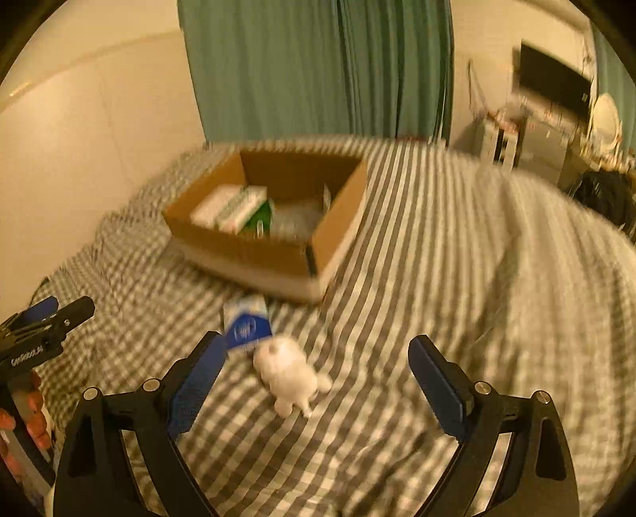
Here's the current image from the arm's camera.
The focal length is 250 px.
Pick the nearer of the spot at pixel (423, 236) and the spot at pixel (326, 243). the spot at pixel (326, 243)
Does the spot at pixel (347, 206) fall at a range of less than 120 mm from the camera? nope
Estimate depth: the spot at pixel (498, 104). Give it in millimetres. 1170 mm
the spot at pixel (373, 222) or the spot at pixel (237, 273) nearer to camera the spot at pixel (237, 273)
How far away from the viewer does the spot at pixel (507, 261) sit, in millimetres? 240 mm
How far is the spot at pixel (507, 261) from the spot at pixel (498, 104), in millimetres? 1926 mm
